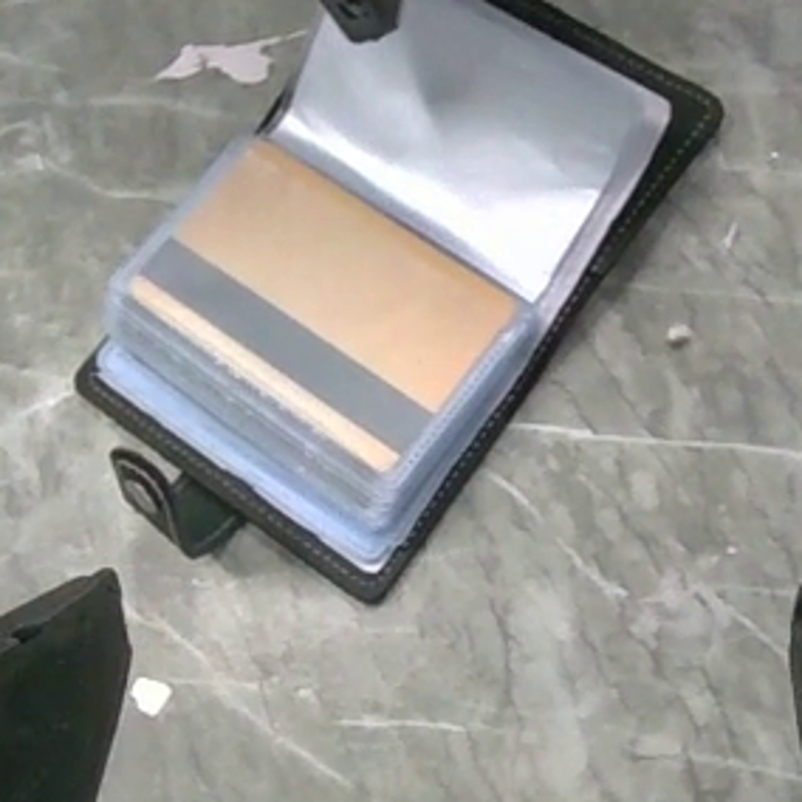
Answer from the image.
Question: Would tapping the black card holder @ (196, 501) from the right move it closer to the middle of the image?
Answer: No.

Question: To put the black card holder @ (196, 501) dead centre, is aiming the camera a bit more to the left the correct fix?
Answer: Yes.

